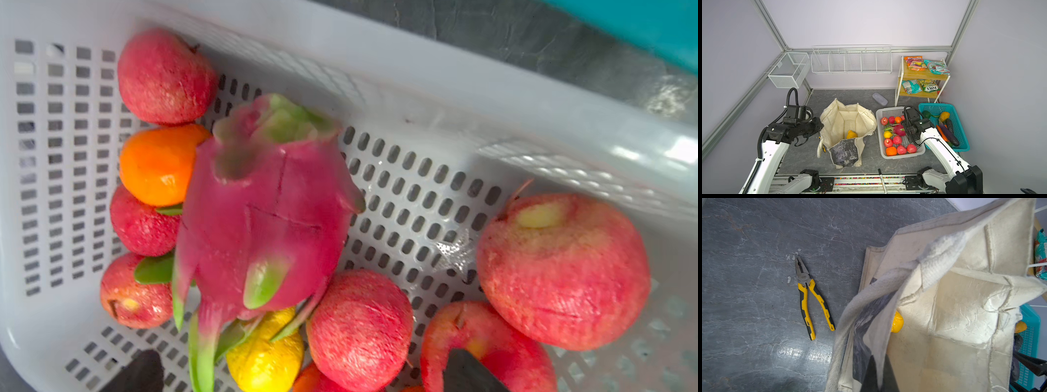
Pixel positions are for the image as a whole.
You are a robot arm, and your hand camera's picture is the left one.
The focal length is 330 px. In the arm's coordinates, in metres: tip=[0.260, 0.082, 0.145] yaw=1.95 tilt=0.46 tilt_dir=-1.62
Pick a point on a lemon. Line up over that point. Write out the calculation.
Lemon: at (266, 363)
Where the gripper would land: (385, 208)
Offset right in the image ≈ -0.058 m
Offset up in the image ≈ -0.089 m
Image right, in the arm's axes = (cos(yaw), sin(yaw)) = (cos(1.95), sin(1.95)) = (-0.370, 0.929)
Image up, in the arm's axes = (-sin(yaw), cos(yaw)) = (-0.929, -0.370)
Move = offset right × image right + offset up × image up = -0.058 × (-0.370, 0.929) + (-0.089) × (-0.929, -0.370) = (0.104, -0.021) m
Goal = tip + move = (0.260, 0.082) + (0.104, -0.021) = (0.364, 0.061) m
Length of the move = √(0.104² + (-0.021)²) = 0.106 m
Lined up already (within 0.02 m)? 0.106 ≥ 0.02, so no
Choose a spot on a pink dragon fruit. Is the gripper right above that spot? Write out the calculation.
Pink dragon fruit: at (266, 209)
Where the gripper would land: (385, 208)
Offset right in the image ≈ -0.036 m
Offset up in the image ≈ 0.023 m
Image right, in the arm's axes = (cos(yaw), sin(yaw)) = (cos(1.95), sin(1.95)) = (-0.370, 0.929)
Image up, in the arm's axes = (-sin(yaw), cos(yaw)) = (-0.929, -0.370)
Move = offset right × image right + offset up × image up = -0.036 × (-0.370, 0.929) + 0.023 × (-0.929, -0.370) = (-0.008, -0.042) m
Goal = tip + move = (0.260, 0.082) + (-0.008, -0.042) = (0.252, 0.040) m
Length of the move = √((-0.008)² + (-0.042)²) = 0.043 m
Lined up (within 0.02 m)? 0.043 ≥ 0.02, so no
